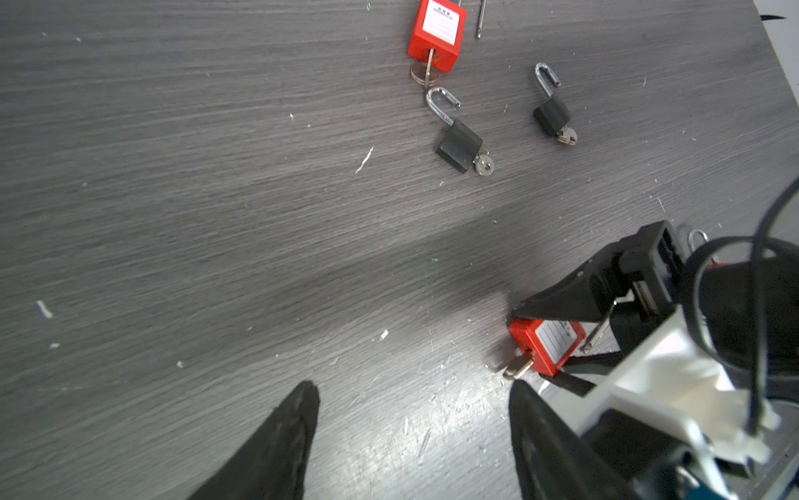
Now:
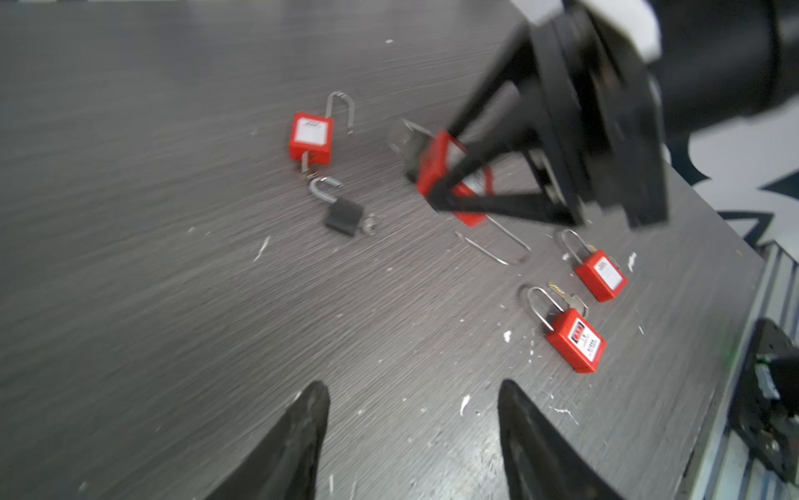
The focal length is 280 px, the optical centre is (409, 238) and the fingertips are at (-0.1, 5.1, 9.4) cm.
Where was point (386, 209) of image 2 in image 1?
[503, 149]
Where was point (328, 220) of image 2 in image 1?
[441, 145]
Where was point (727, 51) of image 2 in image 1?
out of view
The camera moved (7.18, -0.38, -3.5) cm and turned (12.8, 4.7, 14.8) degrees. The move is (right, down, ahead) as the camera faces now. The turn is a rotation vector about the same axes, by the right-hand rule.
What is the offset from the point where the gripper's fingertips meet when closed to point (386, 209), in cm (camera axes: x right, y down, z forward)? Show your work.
Match in image 1: (503, 149)
Lens distortion: small
With the camera's turn undone = (503, 149) rotated by (-12.8, -4.7, -14.8) degrees = (458, 198)
Parallax in x = 458 − 386 = 72 px
Pixels from centre = 458 − 409 = 49 px
Depth = (focal length × move right − pixels from centre × move ahead) ÷ parallax = (280 × 7.18 − 49 × (-3.5)) ÷ 72 = (2010.4 − (-171.5)) ÷ 72 = 2181.9 ÷ 72 = 30.3 cm
Right of the camera ≈ -2.5 cm
Down from the camera ≈ -2.9 cm
From the fingertips = (right, down, depth) − fingertips = (-2.5, -2.9, 30.3) − (-0.1, 5.1, 9.4) = (-2.4, -8.0, 20.9) cm
If I closed now, would that point be between the fingertips? no
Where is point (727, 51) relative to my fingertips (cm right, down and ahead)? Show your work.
Match in image 1: out of view, so can't triangulate
Depth ≈ 8.9 cm
Right of the camera ≈ 10.2 cm
Down from the camera ≈ -5.6 cm
From the fingertips = (right, down, depth) − fingertips = (10.2, -5.6, 8.9) − (-0.1, 5.1, 9.4) = (10.3, -10.7, -0.5) cm
If I closed now, would that point be between the fingertips? no
